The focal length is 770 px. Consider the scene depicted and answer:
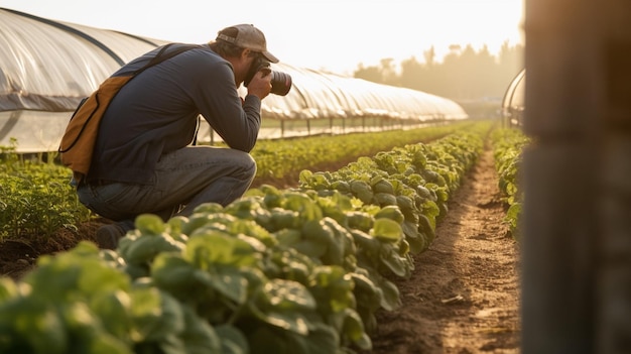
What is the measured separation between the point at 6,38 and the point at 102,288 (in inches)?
365

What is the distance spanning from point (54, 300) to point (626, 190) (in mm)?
1203

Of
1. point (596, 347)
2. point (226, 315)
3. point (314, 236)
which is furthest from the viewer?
point (314, 236)

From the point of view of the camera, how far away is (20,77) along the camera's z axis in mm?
9617

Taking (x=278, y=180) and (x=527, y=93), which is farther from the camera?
(x=278, y=180)

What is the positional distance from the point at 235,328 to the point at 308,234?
2.52 ft

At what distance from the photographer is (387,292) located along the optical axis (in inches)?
131

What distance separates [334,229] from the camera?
9.31 ft

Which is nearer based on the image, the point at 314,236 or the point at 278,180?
the point at 314,236

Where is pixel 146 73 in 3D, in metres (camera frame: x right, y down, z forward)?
(-0.96, -0.59, 4.38)

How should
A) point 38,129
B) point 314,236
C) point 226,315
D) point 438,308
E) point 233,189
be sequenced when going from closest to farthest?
point 226,315
point 314,236
point 438,308
point 233,189
point 38,129

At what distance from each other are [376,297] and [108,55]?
1102 cm

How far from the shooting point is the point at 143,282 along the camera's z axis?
202cm

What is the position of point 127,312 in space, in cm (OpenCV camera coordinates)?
(-39, 28, 159)

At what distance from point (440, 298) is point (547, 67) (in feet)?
8.63

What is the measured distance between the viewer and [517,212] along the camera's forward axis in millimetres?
5734

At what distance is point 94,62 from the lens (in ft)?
39.9

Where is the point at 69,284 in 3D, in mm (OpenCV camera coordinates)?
(-507, 222, 1589)

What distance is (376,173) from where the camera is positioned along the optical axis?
5.29m

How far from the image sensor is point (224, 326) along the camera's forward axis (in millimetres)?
1957

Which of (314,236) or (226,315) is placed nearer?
(226,315)

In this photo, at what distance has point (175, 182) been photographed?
4426 millimetres

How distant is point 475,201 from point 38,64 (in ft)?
19.8
